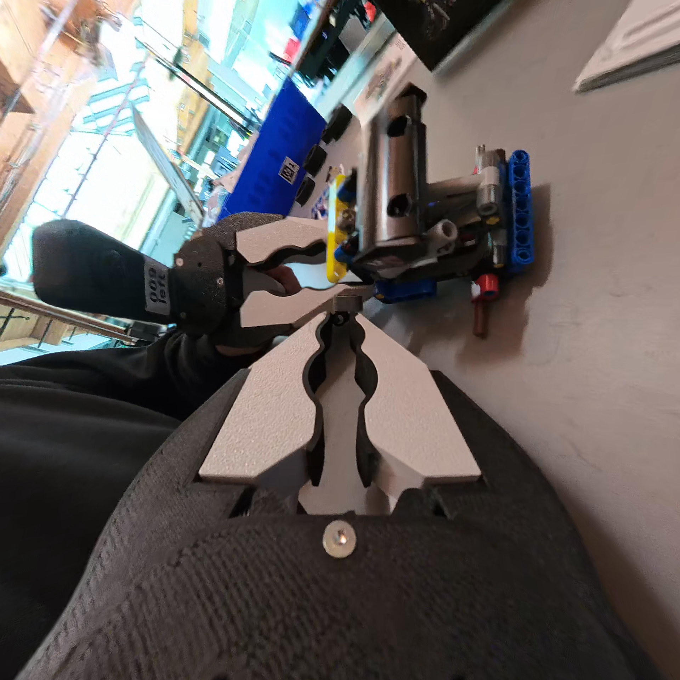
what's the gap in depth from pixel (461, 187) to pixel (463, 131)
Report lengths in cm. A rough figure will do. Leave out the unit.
8
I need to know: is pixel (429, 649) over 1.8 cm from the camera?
yes
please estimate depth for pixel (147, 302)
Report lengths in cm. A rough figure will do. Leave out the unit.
19
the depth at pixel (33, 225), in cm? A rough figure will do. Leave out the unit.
417
